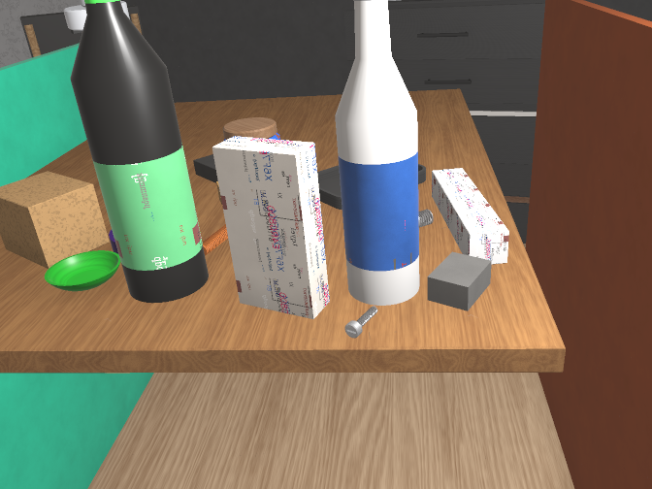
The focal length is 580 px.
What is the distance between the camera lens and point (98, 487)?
4.195 feet

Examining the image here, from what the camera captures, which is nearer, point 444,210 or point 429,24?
point 444,210

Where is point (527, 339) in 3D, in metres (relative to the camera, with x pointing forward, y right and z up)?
(0.520, 0.181, -0.085)

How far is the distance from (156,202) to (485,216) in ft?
1.173

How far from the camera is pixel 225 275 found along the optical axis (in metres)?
0.674

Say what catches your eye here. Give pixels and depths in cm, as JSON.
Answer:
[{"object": "bolt", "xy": [357, 326], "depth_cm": 53.8}, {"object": "bowl", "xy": [83, 271], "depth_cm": 70.3}, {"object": "box", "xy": [470, 216], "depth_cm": 66.4}, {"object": "bottle", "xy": [138, 155], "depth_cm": 56.0}]

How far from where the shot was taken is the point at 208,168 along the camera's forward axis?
95.0cm

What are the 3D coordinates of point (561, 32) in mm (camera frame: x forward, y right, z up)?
(1181, 483, 435)

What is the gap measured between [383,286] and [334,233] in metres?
0.184

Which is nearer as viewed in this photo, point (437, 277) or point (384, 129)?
point (384, 129)

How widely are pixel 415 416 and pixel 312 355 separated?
918 millimetres

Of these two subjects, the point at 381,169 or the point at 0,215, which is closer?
the point at 381,169

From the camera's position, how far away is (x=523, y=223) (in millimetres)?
2043

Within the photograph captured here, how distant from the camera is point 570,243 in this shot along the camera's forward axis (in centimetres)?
115.2

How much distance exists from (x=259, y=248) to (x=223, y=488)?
0.860 meters

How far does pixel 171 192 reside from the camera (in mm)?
590

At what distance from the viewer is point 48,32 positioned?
2240 millimetres

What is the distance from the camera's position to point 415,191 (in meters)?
0.554
